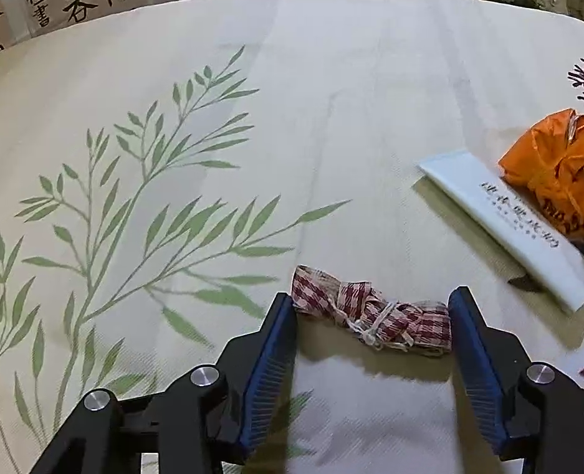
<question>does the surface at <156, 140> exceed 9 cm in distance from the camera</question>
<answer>yes</answer>
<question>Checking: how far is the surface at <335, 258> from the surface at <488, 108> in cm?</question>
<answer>12.4 cm</answer>
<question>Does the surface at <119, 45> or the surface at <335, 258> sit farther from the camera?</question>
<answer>the surface at <119, 45></answer>
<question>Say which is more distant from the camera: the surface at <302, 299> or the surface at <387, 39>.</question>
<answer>the surface at <387, 39></answer>
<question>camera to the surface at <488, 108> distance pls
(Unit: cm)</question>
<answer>17.9 cm</answer>
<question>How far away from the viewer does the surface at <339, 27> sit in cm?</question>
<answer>23.9 cm</answer>
